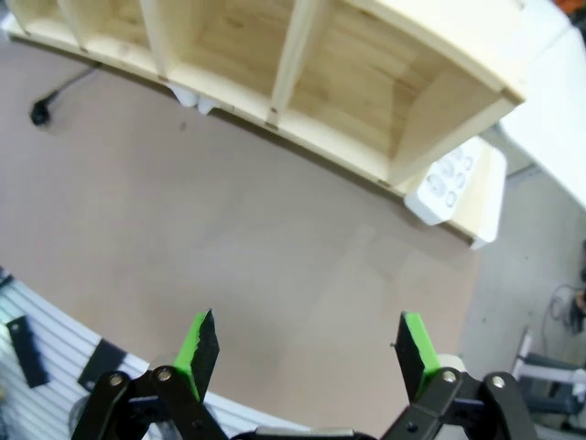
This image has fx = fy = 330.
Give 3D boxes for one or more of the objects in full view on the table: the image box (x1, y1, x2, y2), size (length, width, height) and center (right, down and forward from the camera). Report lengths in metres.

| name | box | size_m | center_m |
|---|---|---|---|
| black power plug | [29, 62, 102, 127] | [0.157, 0.058, 0.043] | [-0.416, -0.236, 0.466] |

